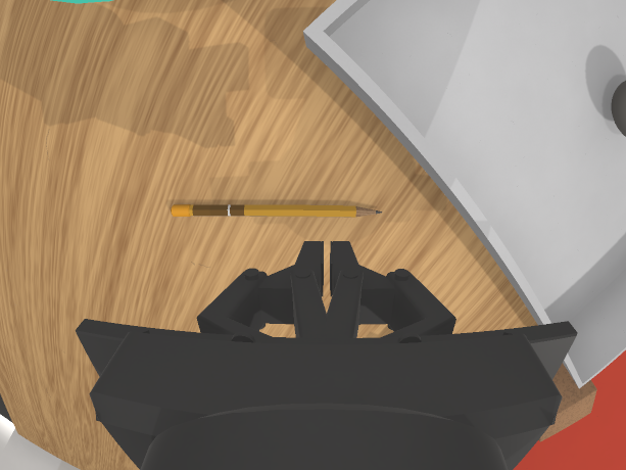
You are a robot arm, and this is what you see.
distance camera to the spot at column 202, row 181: 18.2 centimeters
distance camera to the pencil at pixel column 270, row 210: 18.3 centimeters
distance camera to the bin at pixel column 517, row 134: 16.4 centimeters
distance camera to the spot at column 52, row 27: 13.2 centimeters
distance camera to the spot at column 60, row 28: 13.3 centimeters
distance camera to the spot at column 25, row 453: 38.6 centimeters
